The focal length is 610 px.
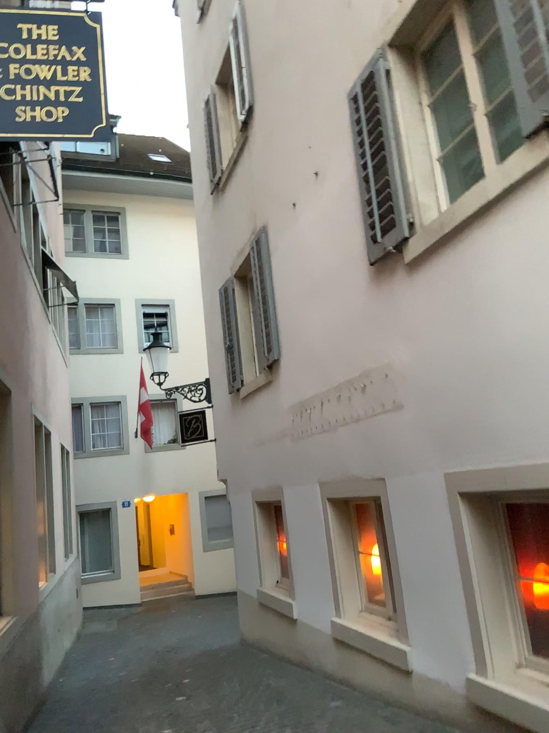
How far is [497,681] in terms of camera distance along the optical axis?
3.41 meters

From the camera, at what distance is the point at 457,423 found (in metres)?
3.63

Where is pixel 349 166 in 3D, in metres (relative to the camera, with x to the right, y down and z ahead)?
(0.58, -1.48, 4.69)

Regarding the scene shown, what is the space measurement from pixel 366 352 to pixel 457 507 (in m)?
1.41

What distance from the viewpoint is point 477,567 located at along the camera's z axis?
11.7 ft

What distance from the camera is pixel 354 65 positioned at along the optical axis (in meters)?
4.58

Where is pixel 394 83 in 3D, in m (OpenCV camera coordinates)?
(0.83, -1.87, 4.16)

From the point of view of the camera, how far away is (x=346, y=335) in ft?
16.0

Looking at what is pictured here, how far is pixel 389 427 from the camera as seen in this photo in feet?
14.5

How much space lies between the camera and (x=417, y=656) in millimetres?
4129

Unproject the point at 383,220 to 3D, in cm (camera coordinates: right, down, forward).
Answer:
(76, -95, 423)

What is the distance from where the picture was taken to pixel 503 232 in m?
3.16

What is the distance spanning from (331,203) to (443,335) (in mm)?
1791

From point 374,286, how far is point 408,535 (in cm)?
178

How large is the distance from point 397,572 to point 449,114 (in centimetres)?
317

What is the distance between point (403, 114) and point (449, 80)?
35cm

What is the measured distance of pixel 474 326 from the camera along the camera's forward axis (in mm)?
3412
